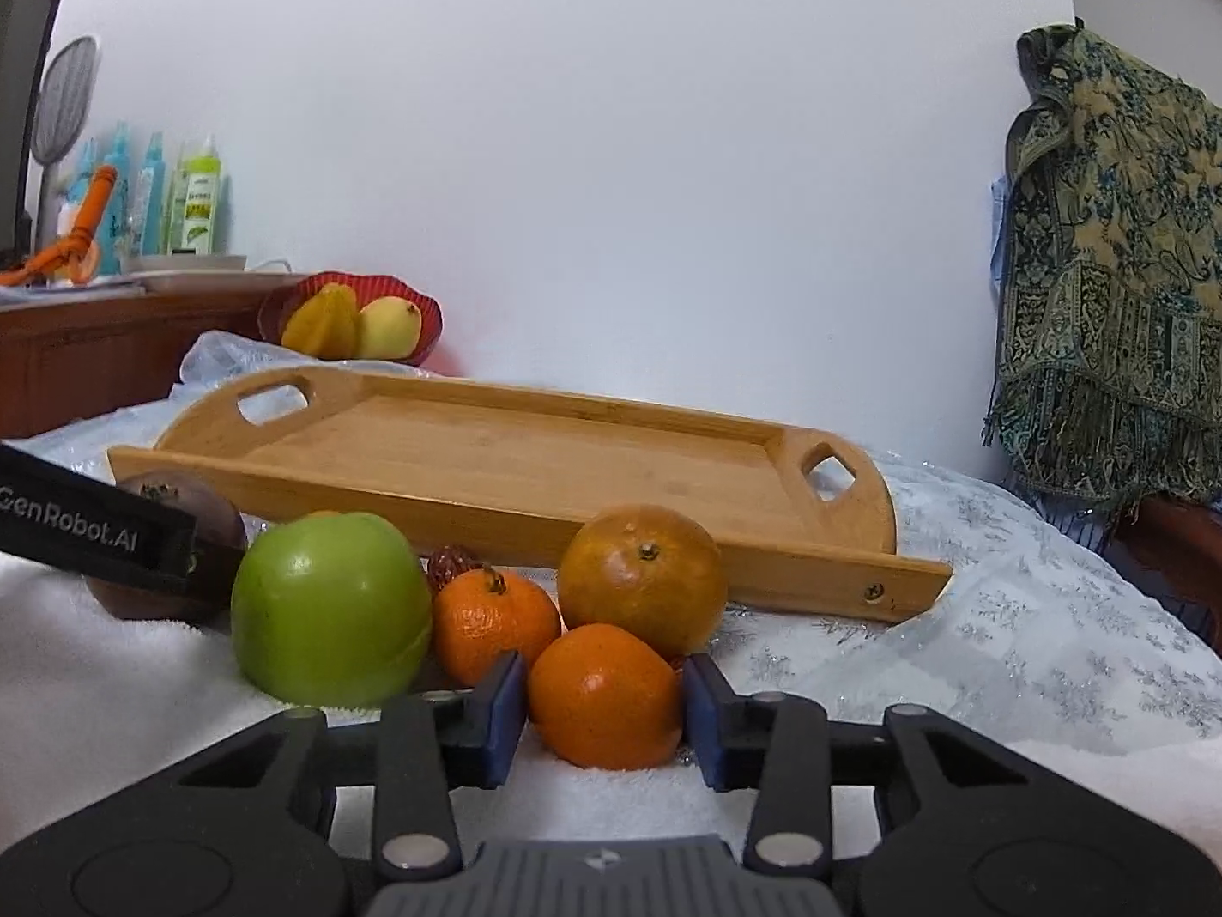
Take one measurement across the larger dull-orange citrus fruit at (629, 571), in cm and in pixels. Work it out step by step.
Physical span ≈ 5.1 cm
Opposite edges: (565, 550), (725, 604)
Span in pixels = √((725 - 565)² + (604 - 550)²) = 169 px
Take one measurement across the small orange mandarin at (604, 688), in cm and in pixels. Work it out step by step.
Physical span ≈ 3.3 cm
Opposite edges: (604, 623), (604, 769)
Span in pixels = 769 - 623 = 146 px
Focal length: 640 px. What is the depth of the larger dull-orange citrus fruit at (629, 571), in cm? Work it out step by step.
Distance from the camera = focal length × physical span / span in pixels = 640 × 5.1 / 169 = 19.3 cm
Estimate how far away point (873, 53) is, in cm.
62.3
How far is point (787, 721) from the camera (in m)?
0.09
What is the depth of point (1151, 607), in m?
0.31
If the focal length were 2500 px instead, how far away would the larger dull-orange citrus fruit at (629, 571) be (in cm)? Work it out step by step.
Distance from the camera = focal length × physical span / span in pixels = 2500 × 5.1 / 169 = 75.4 cm
